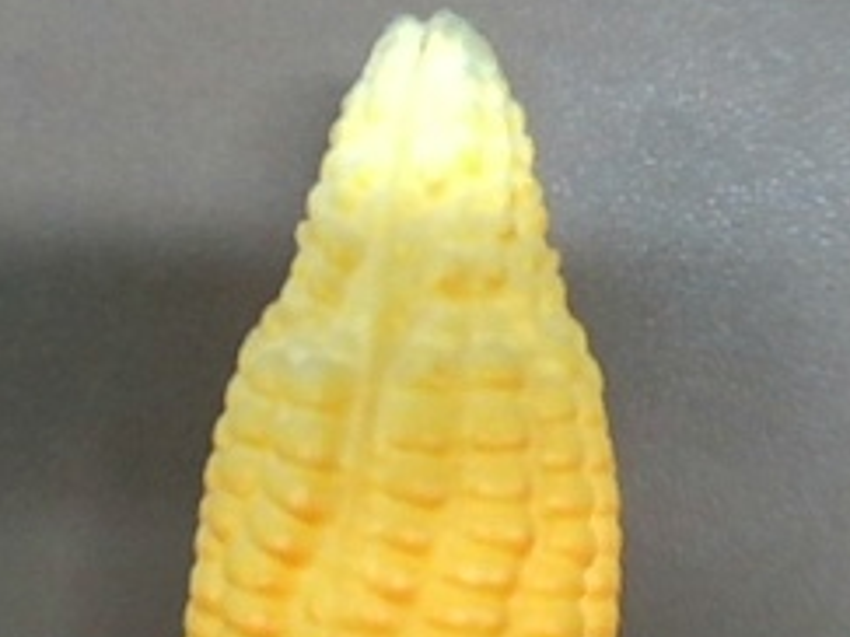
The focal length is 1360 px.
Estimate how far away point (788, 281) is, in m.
0.165
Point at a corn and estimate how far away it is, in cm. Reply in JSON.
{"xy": [407, 547], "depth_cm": 12.0}
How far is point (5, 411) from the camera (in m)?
0.165
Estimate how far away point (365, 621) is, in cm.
12.0
